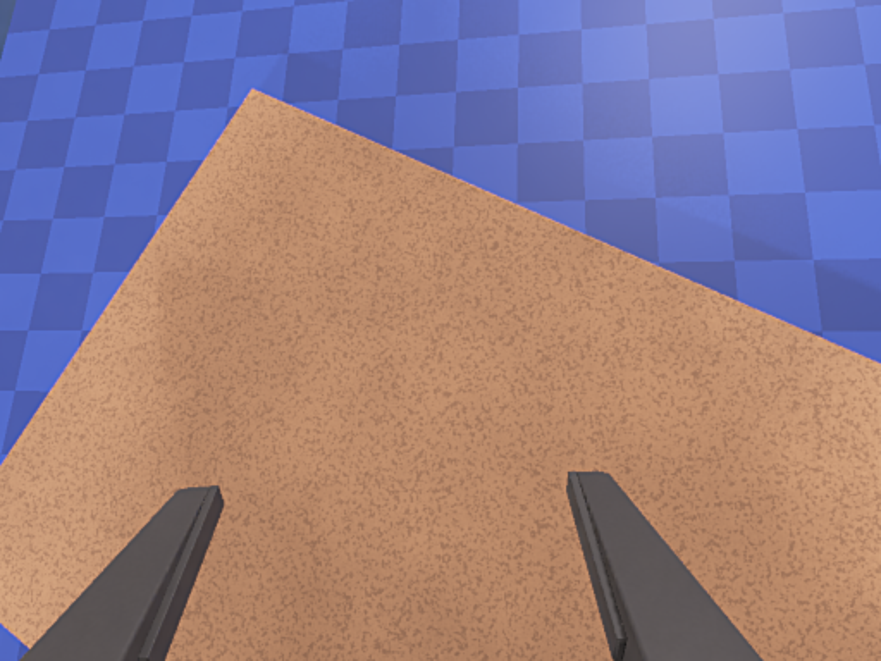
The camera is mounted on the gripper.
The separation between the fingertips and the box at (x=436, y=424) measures 49 mm.
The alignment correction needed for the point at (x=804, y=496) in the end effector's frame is 99 mm to the right and 24 mm down.
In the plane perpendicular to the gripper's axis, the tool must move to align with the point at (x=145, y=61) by 133 mm to the left and 51 mm up.
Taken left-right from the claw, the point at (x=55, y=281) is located 163 mm to the left.
